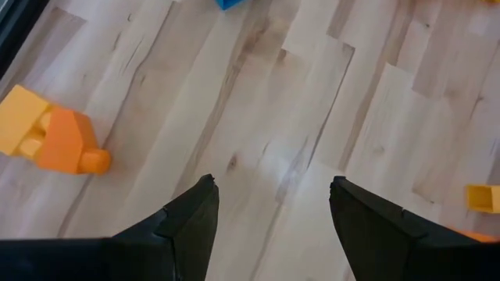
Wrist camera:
**Question:** Scanning upward from the bottom edge of the image, which of the orange block at <70, 154> or the yellow block at <23, 106> do you hit last?
(A) the yellow block
(B) the orange block
**Answer:** (A)

**Question:** Suppose the image is mirrored top-to-bottom; is the yellow block at <23, 106> then positioned lower in it than the orange block at <70, 154>?
(A) yes
(B) no
**Answer:** (A)

